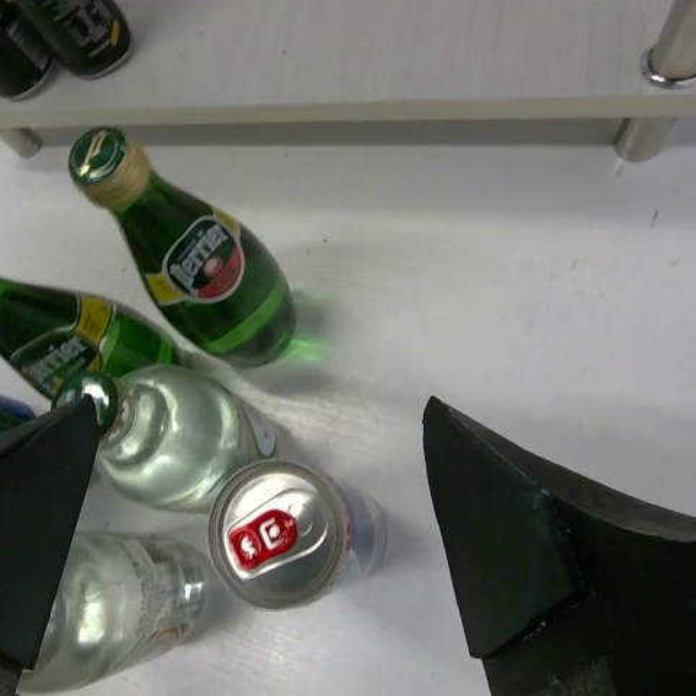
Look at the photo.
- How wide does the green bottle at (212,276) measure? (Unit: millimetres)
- About 47 millimetres across.
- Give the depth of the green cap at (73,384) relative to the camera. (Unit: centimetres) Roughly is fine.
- It's about 20 centimetres away.
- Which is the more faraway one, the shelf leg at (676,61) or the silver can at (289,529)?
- The shelf leg is more distant.
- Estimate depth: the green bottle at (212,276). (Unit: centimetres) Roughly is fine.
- 26 centimetres, roughly.
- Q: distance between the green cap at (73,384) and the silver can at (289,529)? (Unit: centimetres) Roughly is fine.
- My estimate is 9 centimetres.
